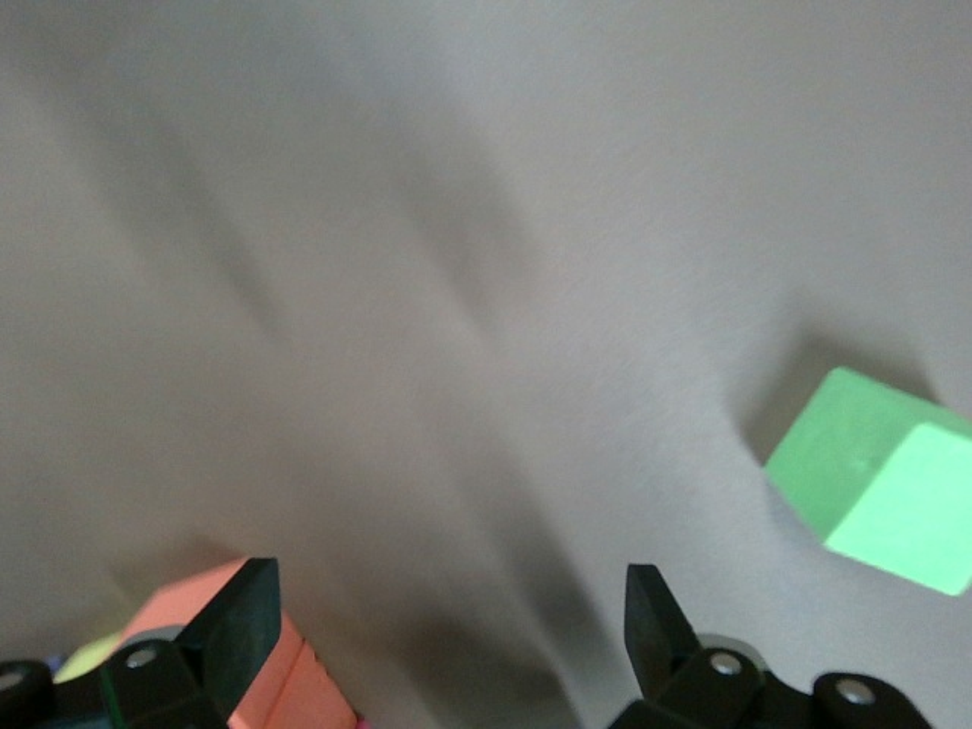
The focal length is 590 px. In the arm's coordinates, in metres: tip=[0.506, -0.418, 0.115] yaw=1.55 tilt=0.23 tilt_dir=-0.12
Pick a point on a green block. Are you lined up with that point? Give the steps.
Green block: at (872, 463)
Spot straight below the gripper: (474, 424)
Error right in the picture ≈ 0.152 m
Error up in the picture ≈ 0.006 m, after correcting for the viewing angle (in raw pixels, the point is below the landing spot)
Picture right, in the arm's axes = (cos(yaw), sin(yaw)) = (cos(1.55), sin(1.55)) = (0.021, 1.000)
Picture up, in the arm's axes = (-sin(yaw), cos(yaw)) = (-1.000, 0.021)
Move = error right · picture right + error up · picture up = 0.152 · (0.021, 1.000) + 0.006 · (-1.000, 0.021) = (-0.003, 0.152) m
New position = tip + move = (0.506, -0.418) + (-0.003, 0.152) = (0.503, -0.266) m
Length of the move = √((-0.003)² + 0.152²) = 0.152 m
Lined up (within 0.02 m)? 0.152 ≥ 0.02, so no
